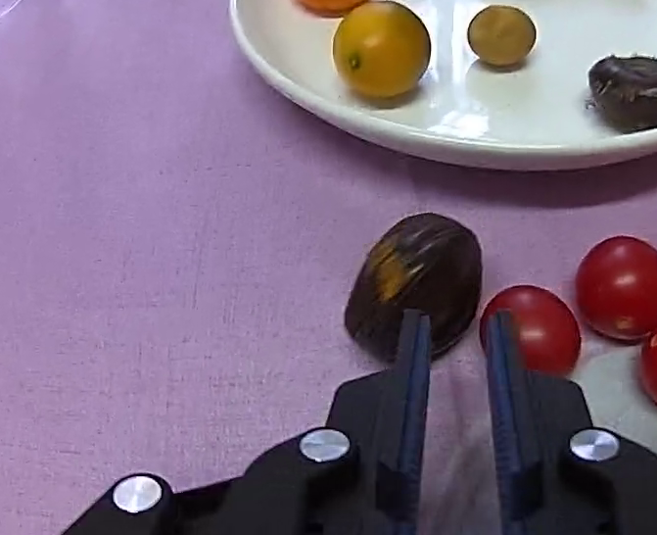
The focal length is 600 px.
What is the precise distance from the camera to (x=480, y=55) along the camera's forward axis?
0.231 metres

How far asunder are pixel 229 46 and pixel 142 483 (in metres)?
0.241

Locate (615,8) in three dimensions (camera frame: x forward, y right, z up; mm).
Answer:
(254, 140, 128)

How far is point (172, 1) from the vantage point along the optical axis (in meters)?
0.310

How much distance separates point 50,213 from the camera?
0.766 feet

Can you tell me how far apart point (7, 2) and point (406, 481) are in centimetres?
42.9

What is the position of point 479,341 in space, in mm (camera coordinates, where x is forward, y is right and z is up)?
(177, 45, -23)

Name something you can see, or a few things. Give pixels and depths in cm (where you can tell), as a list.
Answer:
- cherry tomato (531, 327)
- purple-clothed worktop (73, 244): 22.3 cm
- dark wrinkled fruit (413, 285): 15.7 cm

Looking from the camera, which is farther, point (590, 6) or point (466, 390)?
point (590, 6)

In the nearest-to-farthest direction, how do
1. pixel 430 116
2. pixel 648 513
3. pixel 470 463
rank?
pixel 648 513, pixel 470 463, pixel 430 116

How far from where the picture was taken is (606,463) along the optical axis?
0.075 m

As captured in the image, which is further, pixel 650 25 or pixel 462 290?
pixel 650 25

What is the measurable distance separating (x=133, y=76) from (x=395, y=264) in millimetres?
186

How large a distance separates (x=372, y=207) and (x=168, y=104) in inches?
4.47

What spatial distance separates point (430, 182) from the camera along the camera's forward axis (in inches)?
8.44

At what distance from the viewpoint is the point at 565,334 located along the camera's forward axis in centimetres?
15.3

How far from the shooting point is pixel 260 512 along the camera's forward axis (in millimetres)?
72

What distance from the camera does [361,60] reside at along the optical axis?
0.209 m
